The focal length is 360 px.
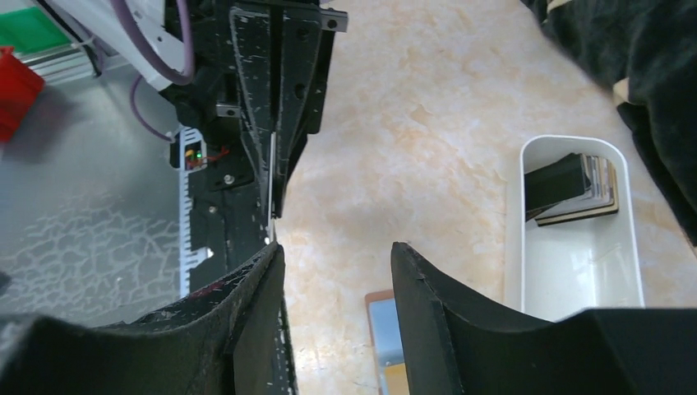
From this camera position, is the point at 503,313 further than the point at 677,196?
No

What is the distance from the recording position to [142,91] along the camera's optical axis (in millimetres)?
648

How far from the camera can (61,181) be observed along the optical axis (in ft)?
1.90

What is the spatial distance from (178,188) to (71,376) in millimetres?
547

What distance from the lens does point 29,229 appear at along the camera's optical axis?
54.5cm

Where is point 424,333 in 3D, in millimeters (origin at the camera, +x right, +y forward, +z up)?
(20, 92, -35)

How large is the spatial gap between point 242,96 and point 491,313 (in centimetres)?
21.0

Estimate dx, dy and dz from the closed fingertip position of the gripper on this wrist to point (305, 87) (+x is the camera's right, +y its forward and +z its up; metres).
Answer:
(-0.023, 0.070, 0.090)

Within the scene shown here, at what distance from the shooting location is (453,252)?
43.2 centimetres

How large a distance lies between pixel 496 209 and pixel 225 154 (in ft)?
1.29

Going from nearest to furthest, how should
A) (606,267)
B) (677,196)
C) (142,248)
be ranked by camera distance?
(606,267)
(677,196)
(142,248)

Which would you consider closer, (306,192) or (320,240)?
(320,240)

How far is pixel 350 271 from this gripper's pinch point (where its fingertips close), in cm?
30.2

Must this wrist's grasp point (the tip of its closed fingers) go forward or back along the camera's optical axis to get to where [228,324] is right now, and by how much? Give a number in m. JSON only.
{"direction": "back", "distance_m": 0.070}

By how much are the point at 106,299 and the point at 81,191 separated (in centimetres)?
20.2

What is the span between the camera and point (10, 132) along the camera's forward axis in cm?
64.4

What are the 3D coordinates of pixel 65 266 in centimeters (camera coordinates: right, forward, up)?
(-40.7, 50.4, -9.5)

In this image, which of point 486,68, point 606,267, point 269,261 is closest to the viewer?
point 269,261

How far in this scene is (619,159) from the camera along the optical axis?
1.208 ft

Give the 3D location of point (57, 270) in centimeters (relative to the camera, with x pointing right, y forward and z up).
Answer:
(-41.7, 50.4, -10.1)

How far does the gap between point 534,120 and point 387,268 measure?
0.966 ft

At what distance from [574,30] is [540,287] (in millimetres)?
361

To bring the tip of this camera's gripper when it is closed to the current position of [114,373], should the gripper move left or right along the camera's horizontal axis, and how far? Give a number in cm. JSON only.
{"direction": "left", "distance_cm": 2.6}

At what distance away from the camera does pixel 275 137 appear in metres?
0.22

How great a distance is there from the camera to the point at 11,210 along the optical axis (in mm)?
568

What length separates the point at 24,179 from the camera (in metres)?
0.59
